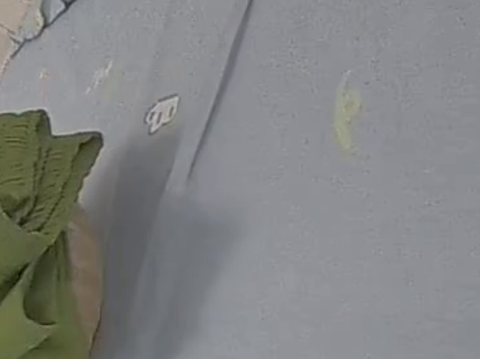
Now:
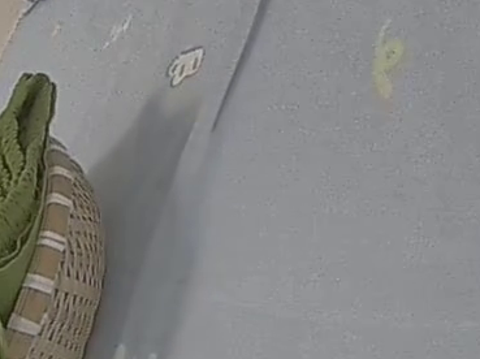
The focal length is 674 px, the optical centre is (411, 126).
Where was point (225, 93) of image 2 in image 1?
[199, 142]
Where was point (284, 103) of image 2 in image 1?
[253, 153]
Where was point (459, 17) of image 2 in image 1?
[412, 70]
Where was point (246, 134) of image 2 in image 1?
[219, 184]
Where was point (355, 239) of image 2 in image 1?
[318, 289]
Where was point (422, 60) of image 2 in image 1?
[378, 112]
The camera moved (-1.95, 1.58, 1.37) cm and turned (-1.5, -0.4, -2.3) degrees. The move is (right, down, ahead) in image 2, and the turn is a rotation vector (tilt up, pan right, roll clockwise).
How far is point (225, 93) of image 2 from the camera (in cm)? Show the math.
Same point in image 1: (199, 142)
Lens distortion: too large to triangulate
Depth by eye ~ 45.0 cm
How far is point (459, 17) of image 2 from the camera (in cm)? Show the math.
Same point in image 1: (412, 70)
Lens distortion: small
Corrected for the turn = (412, 70) rotated by (1.5, 0.4, 2.3) degrees = (419, 52)
Disparity in x = 419 - 459 = -40 px
Pixels from centre = 419 - 411 = 8 px
Depth = (focal length * move right - pixels from centre * move ahead) / disparity = (674 * (-1.95) - 8 * 1.37) / (-40) = (-1314.3 - 10.96) / (-40) = -1325.26 / (-40) = 33.1 cm
